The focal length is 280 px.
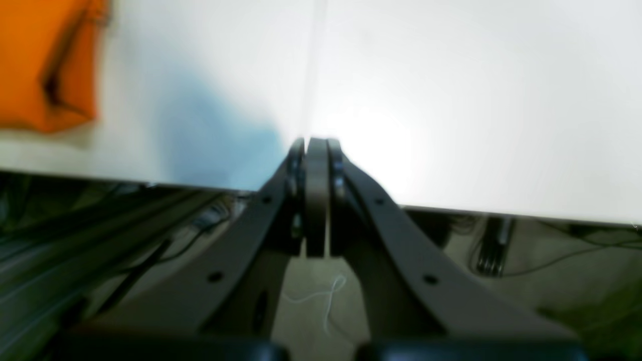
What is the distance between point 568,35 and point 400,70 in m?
0.129

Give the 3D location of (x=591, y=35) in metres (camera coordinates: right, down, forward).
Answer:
(0.202, -0.109, 0.202)

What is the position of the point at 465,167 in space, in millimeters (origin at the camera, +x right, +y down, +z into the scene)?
(111, -10, 213)

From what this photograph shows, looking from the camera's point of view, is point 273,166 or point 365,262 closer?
point 365,262

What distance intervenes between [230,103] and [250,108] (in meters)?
0.014

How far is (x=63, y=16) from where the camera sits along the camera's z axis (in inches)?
7.01

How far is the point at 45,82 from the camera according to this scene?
18.4cm

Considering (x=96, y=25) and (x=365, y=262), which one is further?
(x=96, y=25)

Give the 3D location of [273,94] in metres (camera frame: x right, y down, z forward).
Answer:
(-0.034, -0.062, 0.195)

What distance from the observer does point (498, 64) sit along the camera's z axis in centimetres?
20.2

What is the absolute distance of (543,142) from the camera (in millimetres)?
214

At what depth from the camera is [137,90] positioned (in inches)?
7.44

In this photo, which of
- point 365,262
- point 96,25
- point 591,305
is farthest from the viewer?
point 591,305

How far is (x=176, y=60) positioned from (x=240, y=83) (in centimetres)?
4.5

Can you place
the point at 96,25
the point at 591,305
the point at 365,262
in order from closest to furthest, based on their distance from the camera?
the point at 365,262 < the point at 96,25 < the point at 591,305

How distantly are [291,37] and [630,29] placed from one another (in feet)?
0.839

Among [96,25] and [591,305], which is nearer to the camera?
[96,25]

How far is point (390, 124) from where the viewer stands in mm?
204

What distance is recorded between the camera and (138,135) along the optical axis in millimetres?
194

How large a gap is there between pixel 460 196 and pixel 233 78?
19.2 cm

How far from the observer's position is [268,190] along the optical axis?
8.7 centimetres

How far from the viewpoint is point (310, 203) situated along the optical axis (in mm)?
87

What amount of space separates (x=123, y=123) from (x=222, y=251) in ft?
0.597
